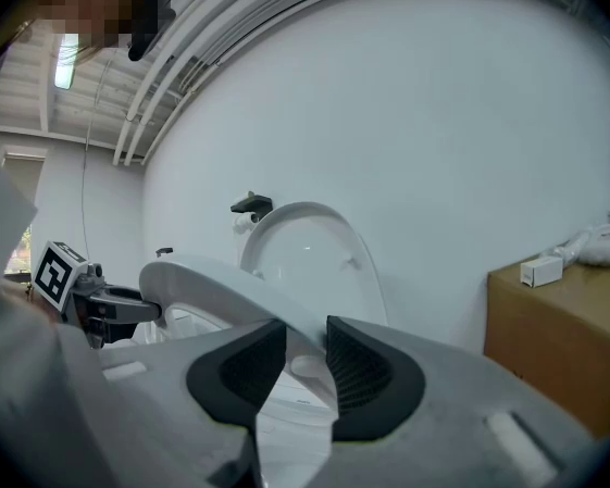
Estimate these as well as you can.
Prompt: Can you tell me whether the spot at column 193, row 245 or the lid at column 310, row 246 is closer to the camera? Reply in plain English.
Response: Of the spot at column 193, row 245 and the lid at column 310, row 246, the lower depth value goes to the lid at column 310, row 246.

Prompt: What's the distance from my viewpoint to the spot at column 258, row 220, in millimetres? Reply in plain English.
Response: Looking through the camera, the spot at column 258, row 220 is about 646mm away.

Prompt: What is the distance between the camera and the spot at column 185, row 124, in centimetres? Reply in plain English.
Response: Measured from the camera, the spot at column 185, row 124 is 111.6cm away.

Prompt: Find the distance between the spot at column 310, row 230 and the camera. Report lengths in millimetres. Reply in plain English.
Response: The camera sees the spot at column 310, row 230 at a depth of 404mm.

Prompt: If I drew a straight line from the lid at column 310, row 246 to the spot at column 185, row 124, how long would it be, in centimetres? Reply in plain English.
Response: The segment joining the lid at column 310, row 246 and the spot at column 185, row 124 has a length of 171.6cm.

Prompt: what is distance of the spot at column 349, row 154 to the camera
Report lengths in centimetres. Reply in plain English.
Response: Measured from the camera, the spot at column 349, row 154 is 52.8cm away.

